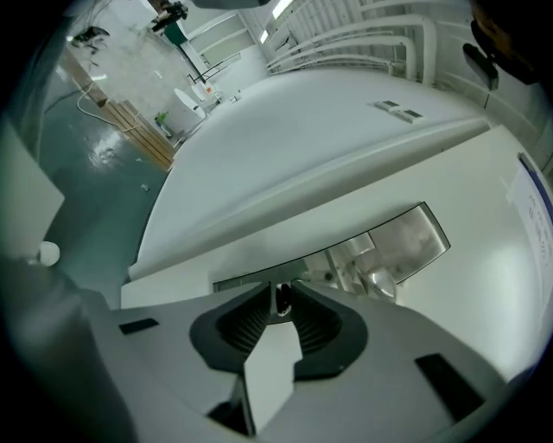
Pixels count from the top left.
Input: Give me the depth of the point at (371,172). Use m. Format: JSON
Output: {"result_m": 0.212}
Input: In this picture, how far from the camera is the point at (305,325) (m)? Format: JSON
Output: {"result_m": 0.080}
Input: Report the depth value at the point at (286,132). Use m. Format: JSON
Output: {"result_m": 0.431}
Input: Need the closer of the point at (181,132) and the point at (364,125) to the camera. Format: JSON
Output: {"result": "point at (364,125)"}
Input: Camera-to-point at (350,289) range (m)? Format: JSON
Output: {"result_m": 0.125}
Input: How much distance separates the camera from the point at (336,119) (m)? Format: JSON
Output: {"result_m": 0.368}
